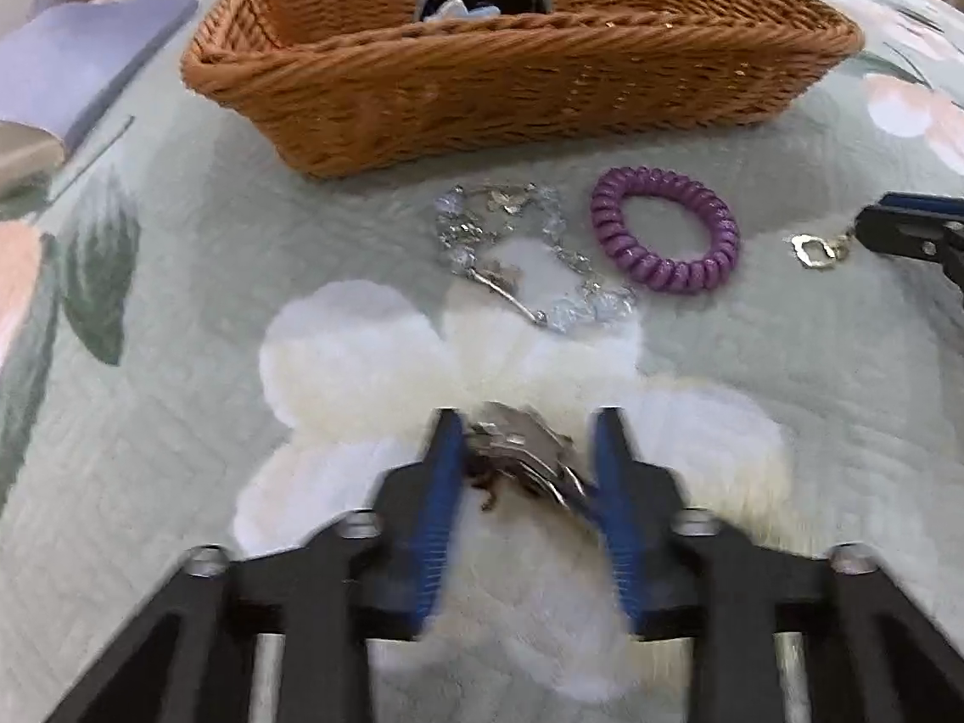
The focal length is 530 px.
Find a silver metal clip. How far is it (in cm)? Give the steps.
Location: (512, 442)
Opposite edges: (524, 491), (545, 424)
Span in the image = √((545 - 524)² + (491 - 424)²) = 70 px
Physical span ≈ 1.7 cm
Depth = focal length × physical span / span in the image = 530 × 1.7 / 70 = 12.9 cm
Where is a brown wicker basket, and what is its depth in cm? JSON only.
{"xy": [659, 32], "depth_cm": 15.5}
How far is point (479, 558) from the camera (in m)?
0.107
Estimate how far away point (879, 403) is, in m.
0.136
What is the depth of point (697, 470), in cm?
12.4
